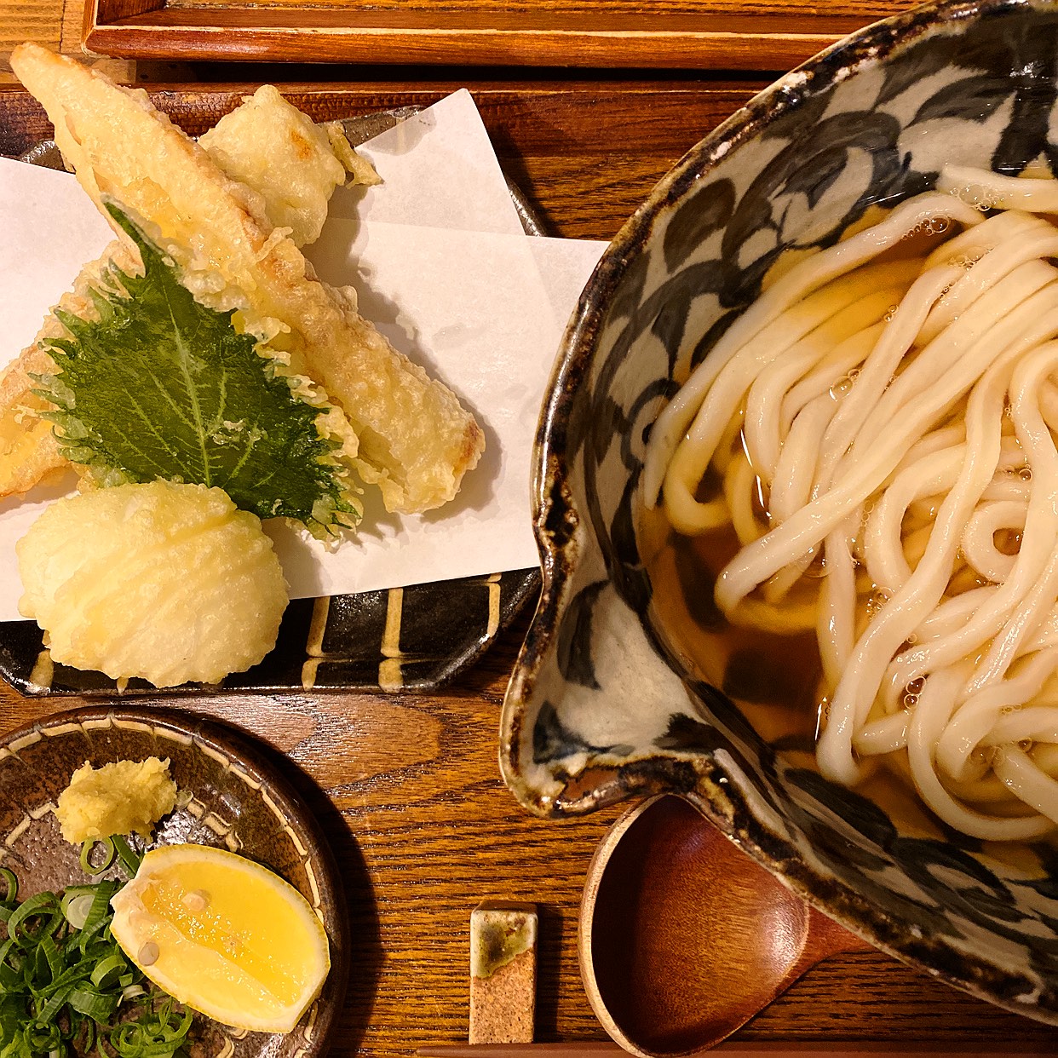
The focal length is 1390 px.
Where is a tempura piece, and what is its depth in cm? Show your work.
Location: (256, 276)
Endpoints: (25, 44), (459, 480)
Size in the image = sqrt((459 - 25)**2 + (480 - 44)**2) = 615 px
Real size ~ 14.8 cm
Depth = focal length * real size / size in the image = 1390 * 14.8 / 615 = 33.5 cm
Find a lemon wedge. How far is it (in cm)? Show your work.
Location: (222, 935)
Endpoints: (129, 882), (318, 995)
Size in the image = sqrt((318 - 129)**2 + (995 - 882)**2) = 220 px
Real size ~ 5.2 cm
Depth = focal length * real size / size in the image = 1390 * 5.2 / 220 = 32.9 cm
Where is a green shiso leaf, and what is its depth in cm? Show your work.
Location: (188, 401)
Endpoints: (58, 313), (357, 519)
Size in the image = sqrt((357 - 58)**2 + (519 - 313)**2) = 363 px
Real size ~ 8.6 cm
Depth = focal length * real size / size in the image = 1390 * 8.6 / 363 = 32.9 cm
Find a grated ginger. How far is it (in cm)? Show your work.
Location: (115, 799)
Endpoints: (57, 817), (174, 782)
Size in the image = sqrt((174 - 57)**2 + (817 - 782)**2) = 122 px
Real size ~ 2.9 cm
Depth = focal length * real size / size in the image = 1390 * 2.9 / 122 = 33.0 cm
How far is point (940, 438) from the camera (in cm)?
29.3
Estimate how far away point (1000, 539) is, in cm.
29.2
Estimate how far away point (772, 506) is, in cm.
29.4
